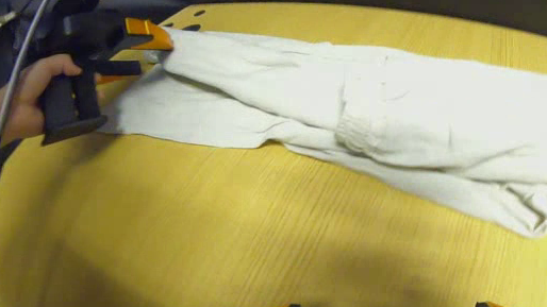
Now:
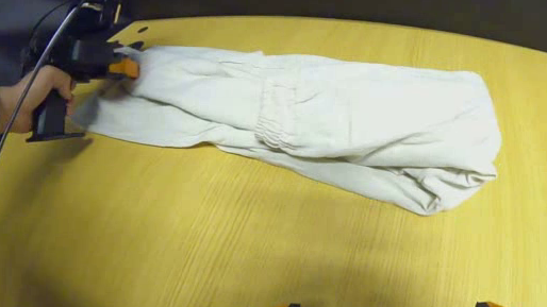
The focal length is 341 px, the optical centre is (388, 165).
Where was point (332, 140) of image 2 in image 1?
[429, 147]
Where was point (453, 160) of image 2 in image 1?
out of view
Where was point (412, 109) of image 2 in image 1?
[517, 116]
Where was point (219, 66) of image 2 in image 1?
[289, 54]
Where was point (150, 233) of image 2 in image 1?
[201, 243]
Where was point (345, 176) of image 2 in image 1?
[440, 189]
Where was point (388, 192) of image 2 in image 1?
[490, 210]
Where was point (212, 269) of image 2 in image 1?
[278, 292]
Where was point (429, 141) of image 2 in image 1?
[539, 154]
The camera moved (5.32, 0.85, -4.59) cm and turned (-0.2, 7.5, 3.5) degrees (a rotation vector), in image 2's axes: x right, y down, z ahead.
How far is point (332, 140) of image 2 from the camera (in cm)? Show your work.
Same point in image 1: (429, 147)
Lens distortion: small
Corrected for the turn = (429, 147) rotated by (0.2, -7.5, -3.5) degrees = (383, 145)
Shift in x = 383 − 332 = 51 px
Pixels from centre = 383 − 388 = -5 px
Depth = (focal length × move right − pixels from centre × move ahead) ÷ shift = (341 × 5.32 − (-5) × (-4.59)) ÷ 51 = (1814.12 − 22.95) ÷ 51 = 1791.17 ÷ 51 = 35.1 cm
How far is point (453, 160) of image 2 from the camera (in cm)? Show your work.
Same point in image 1: out of view, so can't triangulate
Depth ≈ 33.7 cm
